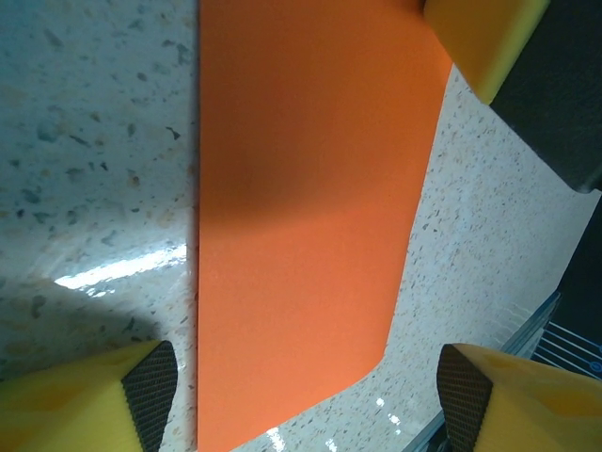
Is distance camera to the point at (238, 123) smaller than 3.4 cm?
No
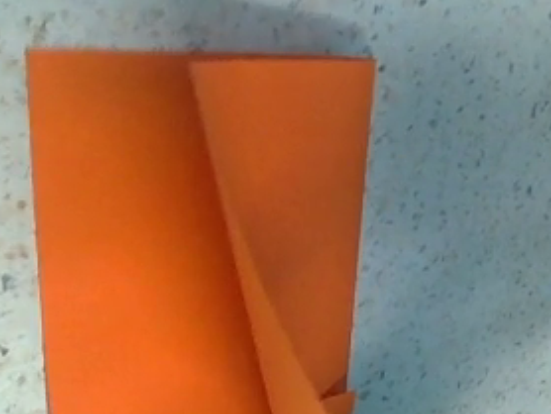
Is distance camera to the paper located at (187, 310) smaller than 30 cm?
Yes
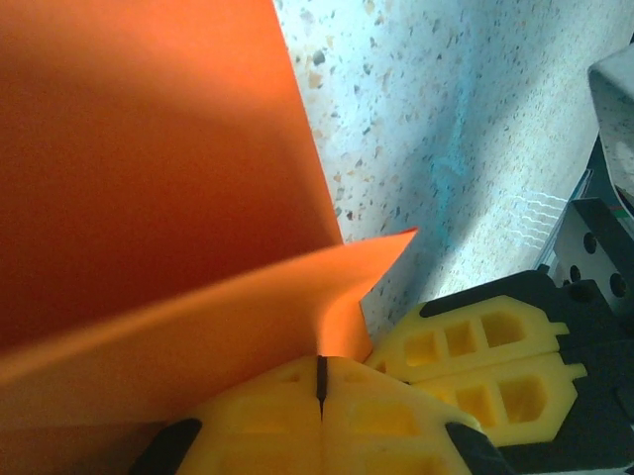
Is distance camera to the point at (487, 389) smaller than 4.6 cm?
No
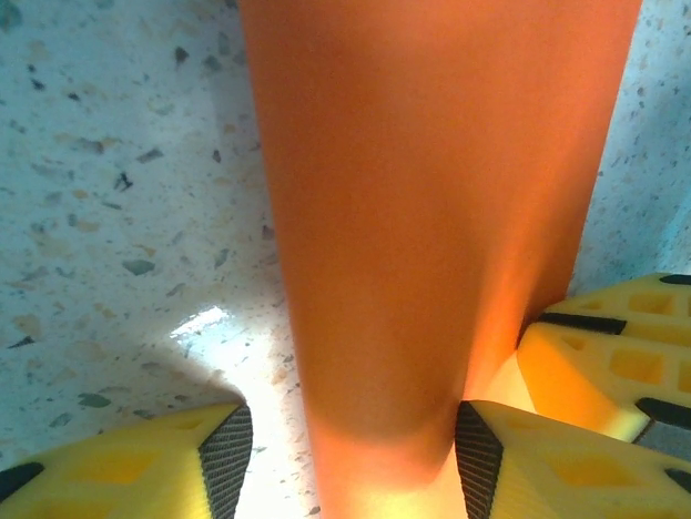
Is distance camera to the point at (311, 344) smaller than 11 cm?
Yes
